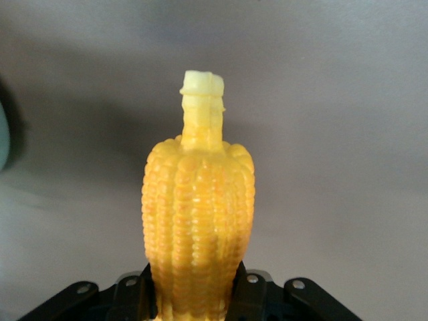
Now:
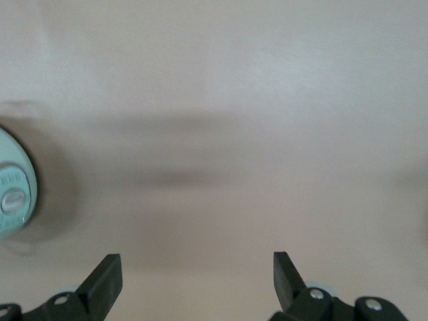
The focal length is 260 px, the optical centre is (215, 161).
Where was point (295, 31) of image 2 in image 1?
out of view
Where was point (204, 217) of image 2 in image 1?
[283, 204]
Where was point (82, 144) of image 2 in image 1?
[71, 48]
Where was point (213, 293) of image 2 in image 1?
hidden
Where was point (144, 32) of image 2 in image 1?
out of view
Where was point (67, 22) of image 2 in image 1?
out of view
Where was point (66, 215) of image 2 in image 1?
[61, 164]
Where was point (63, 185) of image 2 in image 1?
[48, 119]
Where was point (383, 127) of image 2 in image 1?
out of view
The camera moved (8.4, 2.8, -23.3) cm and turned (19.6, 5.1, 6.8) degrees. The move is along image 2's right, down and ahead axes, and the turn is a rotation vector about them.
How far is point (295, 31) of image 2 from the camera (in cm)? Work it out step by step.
Match in image 1: out of view, so can't triangulate
Depth by eye: about 40.0 cm
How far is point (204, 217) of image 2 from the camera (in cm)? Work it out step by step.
Match in image 1: (283, 204)
Lens distortion: small
With the camera's turn undone = (283, 204) rotated by (-19.6, -5.1, -6.8) degrees = (276, 294)
Disparity in y = 294 - 217 = 77 px
Pixels from centre = 294 - 161 = 133 px
Depth = (focal length * move down - pixels from centre * move ahead) / disparity = (260 * 2.8 - 133 * (-23.3)) / 77 = (728 - (-3098.9)) / 77 = 3826.9 / 77 = 49.7 cm
